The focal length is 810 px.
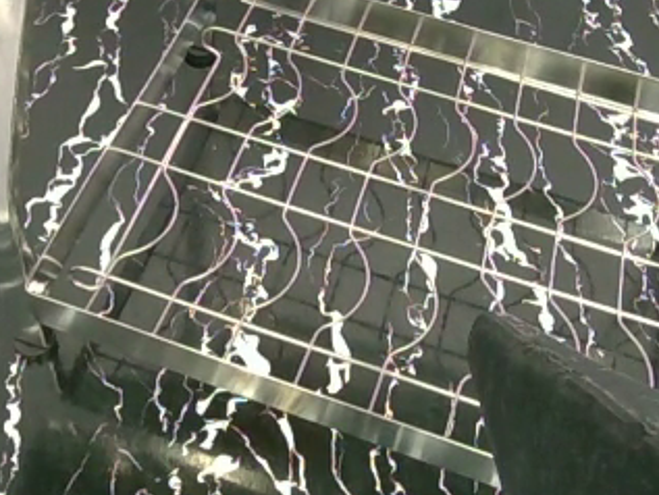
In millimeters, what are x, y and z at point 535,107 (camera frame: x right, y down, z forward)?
(149, -103, 608)

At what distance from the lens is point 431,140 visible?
22.63 inches

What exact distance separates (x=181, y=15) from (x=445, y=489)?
397 mm

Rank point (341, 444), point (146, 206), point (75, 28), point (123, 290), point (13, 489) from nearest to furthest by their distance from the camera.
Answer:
point (13, 489) < point (341, 444) < point (123, 290) < point (146, 206) < point (75, 28)

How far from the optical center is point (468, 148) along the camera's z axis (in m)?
0.574

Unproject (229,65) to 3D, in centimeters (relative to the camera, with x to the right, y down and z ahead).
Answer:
(-7.4, -13.4, 59.1)

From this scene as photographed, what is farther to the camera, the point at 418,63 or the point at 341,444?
the point at 418,63

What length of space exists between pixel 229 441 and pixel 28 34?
9.21 inches

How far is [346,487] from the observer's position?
42.7 centimetres

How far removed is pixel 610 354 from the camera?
1.626 feet

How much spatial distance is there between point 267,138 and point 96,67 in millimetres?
138

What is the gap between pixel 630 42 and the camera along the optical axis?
2.181 feet

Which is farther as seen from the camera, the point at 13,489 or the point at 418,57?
the point at 418,57

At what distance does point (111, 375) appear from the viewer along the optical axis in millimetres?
441

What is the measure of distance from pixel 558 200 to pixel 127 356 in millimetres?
302

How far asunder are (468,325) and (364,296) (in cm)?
6.4

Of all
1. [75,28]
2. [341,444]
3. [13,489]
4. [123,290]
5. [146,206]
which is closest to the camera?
[13,489]

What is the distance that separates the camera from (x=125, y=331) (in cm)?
42.3

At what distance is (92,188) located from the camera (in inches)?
19.49

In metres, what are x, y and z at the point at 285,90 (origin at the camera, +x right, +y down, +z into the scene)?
(-0.032, -0.113, 0.583)

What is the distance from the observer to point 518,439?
0.129 m

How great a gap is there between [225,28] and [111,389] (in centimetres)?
30.5

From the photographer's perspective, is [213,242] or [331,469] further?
[213,242]
